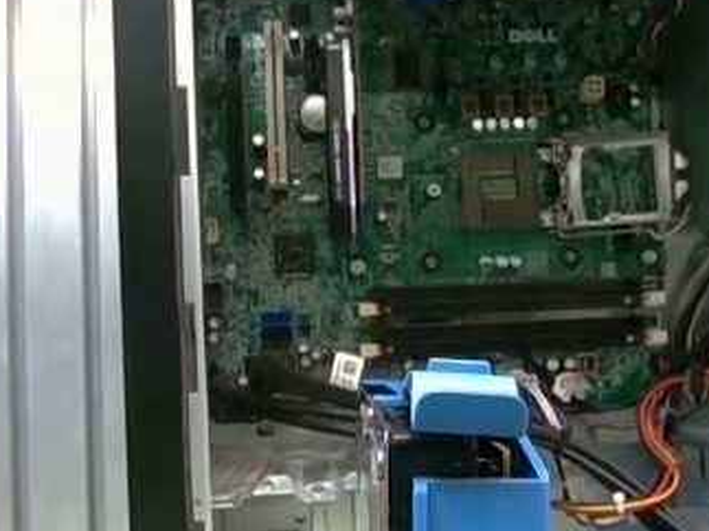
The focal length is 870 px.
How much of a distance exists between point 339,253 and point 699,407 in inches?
8.13

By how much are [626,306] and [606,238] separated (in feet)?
0.126

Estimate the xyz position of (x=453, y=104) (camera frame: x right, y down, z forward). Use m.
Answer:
(0.054, -0.086, 0.473)

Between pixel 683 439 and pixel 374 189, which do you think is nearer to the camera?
pixel 683 439

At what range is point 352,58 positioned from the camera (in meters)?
0.403

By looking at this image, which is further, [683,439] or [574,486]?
[683,439]

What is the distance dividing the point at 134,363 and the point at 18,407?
0.659ft

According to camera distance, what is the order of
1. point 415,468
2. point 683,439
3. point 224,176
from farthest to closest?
1. point 224,176
2. point 683,439
3. point 415,468

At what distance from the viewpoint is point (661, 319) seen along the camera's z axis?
45.4 centimetres

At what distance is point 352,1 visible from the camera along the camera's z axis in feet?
1.343

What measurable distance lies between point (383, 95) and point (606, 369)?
19.0 centimetres

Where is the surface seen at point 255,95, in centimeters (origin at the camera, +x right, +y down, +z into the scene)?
(-5.1, -8.9, 46.6)

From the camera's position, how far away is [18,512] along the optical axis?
17.98 inches

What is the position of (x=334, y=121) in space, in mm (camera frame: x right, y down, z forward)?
(-9, -64, 399)

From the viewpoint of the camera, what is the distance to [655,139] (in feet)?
1.462

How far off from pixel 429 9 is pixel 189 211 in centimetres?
22.9

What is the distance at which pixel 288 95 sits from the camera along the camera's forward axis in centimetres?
46.6

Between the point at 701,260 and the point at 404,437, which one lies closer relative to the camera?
the point at 404,437

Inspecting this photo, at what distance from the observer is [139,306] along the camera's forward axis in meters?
0.299

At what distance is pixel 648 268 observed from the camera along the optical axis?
1.524ft

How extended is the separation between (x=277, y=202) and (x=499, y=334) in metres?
0.136

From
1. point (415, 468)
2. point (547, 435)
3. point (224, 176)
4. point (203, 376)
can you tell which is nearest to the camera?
point (415, 468)

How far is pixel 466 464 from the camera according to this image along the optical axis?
0.412 ft
